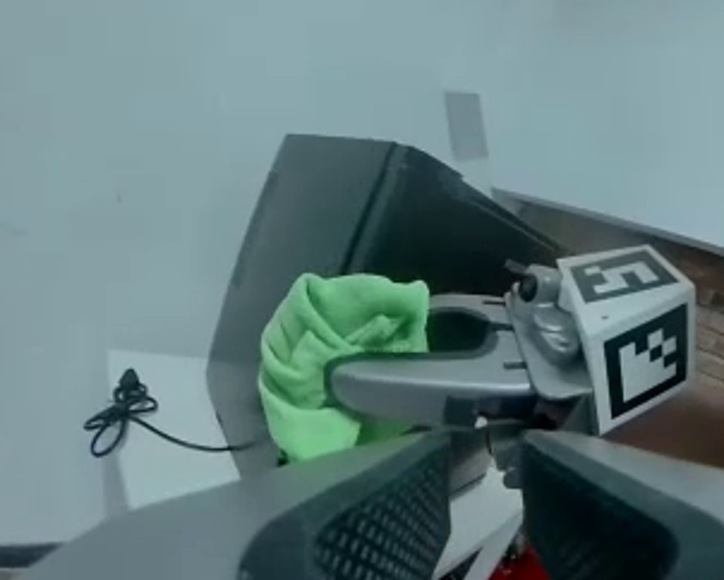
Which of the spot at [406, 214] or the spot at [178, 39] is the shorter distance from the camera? The spot at [406, 214]
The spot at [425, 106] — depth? Approximately 1027 millimetres
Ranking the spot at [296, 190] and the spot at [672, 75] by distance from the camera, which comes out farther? The spot at [672, 75]
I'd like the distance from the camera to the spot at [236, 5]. Approximately 661 millimetres
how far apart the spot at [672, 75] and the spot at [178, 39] Approximately 1250 millimetres
